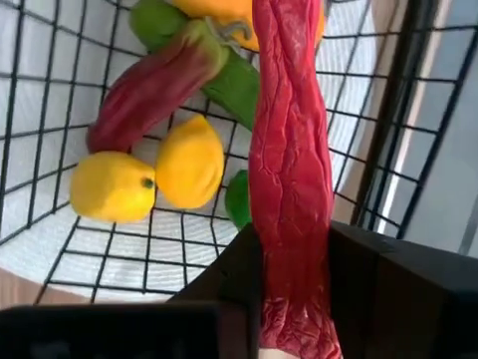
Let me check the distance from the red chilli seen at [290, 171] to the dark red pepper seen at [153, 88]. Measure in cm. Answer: 14.1
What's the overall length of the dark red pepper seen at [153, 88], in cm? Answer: 11.1
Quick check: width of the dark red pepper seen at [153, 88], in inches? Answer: 1.5
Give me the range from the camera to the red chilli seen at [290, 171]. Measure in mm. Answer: 86
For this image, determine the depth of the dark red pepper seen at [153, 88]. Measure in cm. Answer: 19.6
